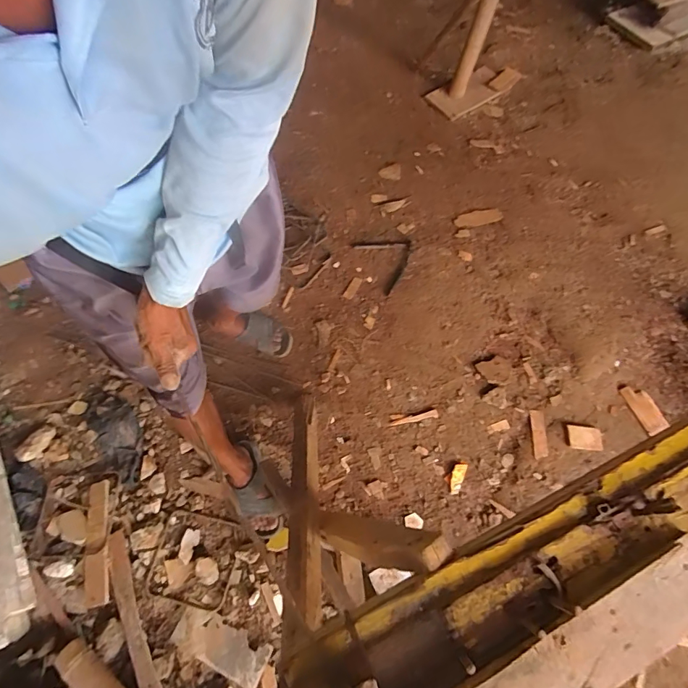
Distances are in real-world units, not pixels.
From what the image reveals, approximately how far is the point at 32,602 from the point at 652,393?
177.8cm

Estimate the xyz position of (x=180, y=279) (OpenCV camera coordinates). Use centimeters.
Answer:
(-19.0, -7.4, 49.4)

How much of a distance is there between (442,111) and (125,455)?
1698 millimetres

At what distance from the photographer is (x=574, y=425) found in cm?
122.7

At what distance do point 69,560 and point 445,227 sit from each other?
4.956 ft

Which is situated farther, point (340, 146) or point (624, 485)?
point (340, 146)

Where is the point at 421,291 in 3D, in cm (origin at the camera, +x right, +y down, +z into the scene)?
(25.4, -17.3, 139.8)

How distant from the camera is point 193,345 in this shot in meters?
0.540

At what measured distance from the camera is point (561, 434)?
1.228 meters

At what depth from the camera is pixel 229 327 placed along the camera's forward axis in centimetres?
126.2

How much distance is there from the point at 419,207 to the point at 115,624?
5.032 ft

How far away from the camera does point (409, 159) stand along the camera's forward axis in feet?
5.374

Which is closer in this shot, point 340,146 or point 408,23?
point 340,146

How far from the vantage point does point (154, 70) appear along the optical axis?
0.263 m

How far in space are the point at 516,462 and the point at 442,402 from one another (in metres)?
0.263

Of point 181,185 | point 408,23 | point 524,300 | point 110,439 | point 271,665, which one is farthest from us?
point 408,23

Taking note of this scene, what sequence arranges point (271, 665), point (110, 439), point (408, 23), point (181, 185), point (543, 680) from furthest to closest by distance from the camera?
1. point (408, 23)
2. point (110, 439)
3. point (271, 665)
4. point (181, 185)
5. point (543, 680)

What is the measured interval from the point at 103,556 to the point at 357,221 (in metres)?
1.269

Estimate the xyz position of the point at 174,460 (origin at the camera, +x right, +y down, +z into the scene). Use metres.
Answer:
(-0.488, 0.338, 1.227)

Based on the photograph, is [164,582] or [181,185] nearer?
[181,185]

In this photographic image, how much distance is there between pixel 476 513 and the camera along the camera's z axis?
46.34 inches

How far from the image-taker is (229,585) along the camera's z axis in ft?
3.632

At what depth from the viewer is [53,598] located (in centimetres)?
109.3
